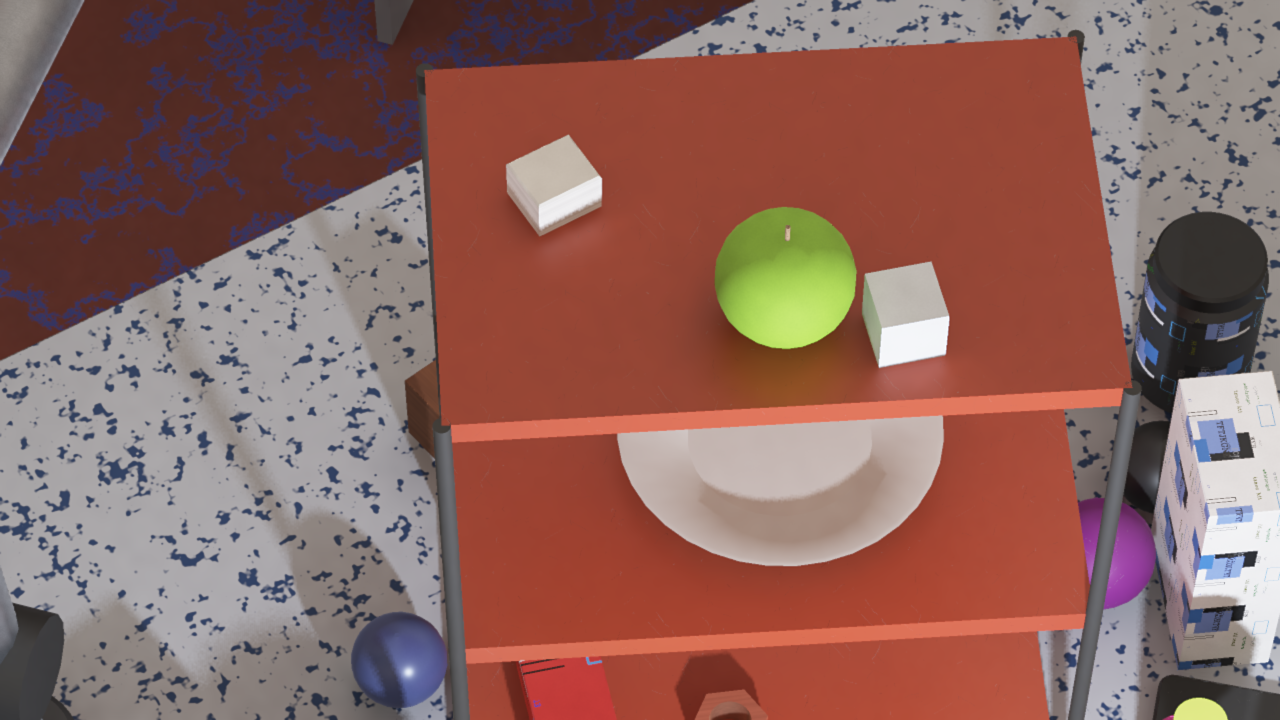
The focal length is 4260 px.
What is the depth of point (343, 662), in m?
2.54
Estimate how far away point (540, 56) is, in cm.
374.7
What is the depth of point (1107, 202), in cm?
273.6
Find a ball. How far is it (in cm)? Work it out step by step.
Pixel: (399, 660)
Edges: (399, 612), (399, 707)
Apparent size = 707 − 612 = 95 px
True size ≈ 5.5 cm
Distance from the camera = focal length × true size / apparent size = 4260 × 5.5 / 95 = 246.6 cm
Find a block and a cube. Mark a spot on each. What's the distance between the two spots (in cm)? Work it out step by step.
Block: at (554, 185), depth ≈ 215.3 cm
Cube: at (905, 314), depth ≈ 209.8 cm
Difference in the image plane ≈ 18.6 cm
Depth difference = 215.3 − 209.8 = 5.5 cm
Straight-line distance = √(difference in the image plane² + depth difference²) = √(18.6² + 5.5²) = 19.4 cm
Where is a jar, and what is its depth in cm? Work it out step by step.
Pixel: (1199, 304)
Edges: (1141, 304), (1260, 324)
Apparent size = √((1260 − 1141)² + (324 − 304)²) = 121 px
True size ≈ 7.3 cm
Distance from the camera = focal length × true size / apparent size = 4260 × 7.3 / 121 = 257.0 cm
